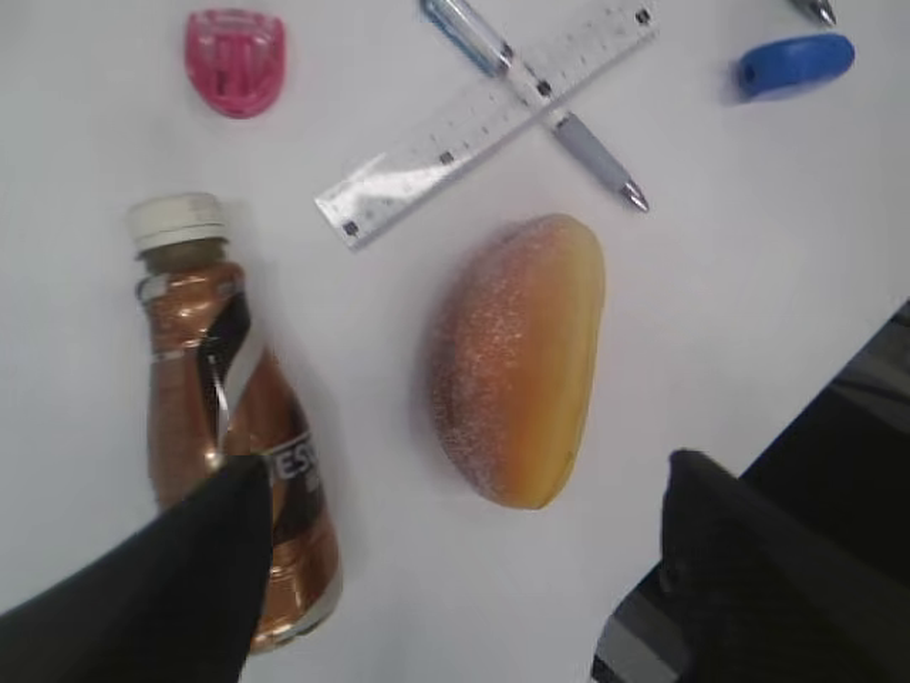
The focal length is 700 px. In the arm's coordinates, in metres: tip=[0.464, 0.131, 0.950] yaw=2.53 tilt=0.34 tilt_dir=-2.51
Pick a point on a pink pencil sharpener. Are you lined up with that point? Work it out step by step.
Pink pencil sharpener: pixel (235, 46)
Going straight down, the gripper lands at: (414, 370)
Error right in the picture ≈ -0.070 m
Error up in the picture ≈ 0.128 m
Picture right, in the arm's axes = (cos(yaw), sin(yaw)) = (cos(2.53), sin(2.53)) = (-0.819, 0.574)
Picture up, in the arm's axes = (-sin(yaw), cos(yaw)) = (-0.574, -0.819)
Move = error right × picture right + error up × picture up = -0.070 × (-0.819, 0.574) + 0.128 × (-0.574, -0.819) = (-0.016, -0.145) m
Target = tip + move = (0.464, 0.131) + (-0.016, -0.145) = (0.448, -0.014) m
Length of the move = √((-0.016)² + (-0.145)²) = 0.146 m
Lined up (within 0.02 m)? 0.146 ≥ 0.02, so no
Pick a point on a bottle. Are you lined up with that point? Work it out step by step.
Bottle: pixel (222, 401)
Going straight down, the gripper lands at: (414, 370)
Error right in the picture ≈ -0.068 m
Error up in the picture ≈ -0.004 m
Picture right, in the arm's axes = (cos(yaw), sin(yaw)) = (cos(2.53), sin(2.53)) = (-0.819, 0.574)
Picture up, in the arm's axes = (-sin(yaw), cos(yaw)) = (-0.574, -0.819)
Move = error right × picture right + error up × picture up = -0.068 × (-0.819, 0.574) + (-0.004) × (-0.574, -0.819) = (0.058, -0.036) m
Target = tip + move = (0.464, 0.131) + (0.058, -0.036) = (0.522, 0.095) m
Length of the move = √(0.058² + (-0.036)²) = 0.068 m
Lined up (within 0.02 m)? 0.068 ≥ 0.02, so no
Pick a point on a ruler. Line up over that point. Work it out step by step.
Ruler: pixel (485, 117)
Going straight down, the gripper lands at: (414, 370)
Error right in the picture ≈ 0.028 m
Error up in the picture ≈ 0.108 m
Picture right, in the arm's axes = (cos(yaw), sin(yaw)) = (cos(2.53), sin(2.53)) = (-0.819, 0.574)
Picture up, in the arm's axes = (-sin(yaw), cos(yaw)) = (-0.574, -0.819)
Move = error right × picture right + error up × picture up = 0.028 × (-0.819, 0.574) + 0.108 × (-0.574, -0.819) = (-0.085, -0.072) m
Target = tip + move = (0.464, 0.131) + (-0.085, -0.072) = (0.379, 0.059) m
Length of the move = √((-0.085)² + (-0.072)²) = 0.111 m
Lined up before the move (within 0.02 m)? 0.111 ≥ 0.02, so no
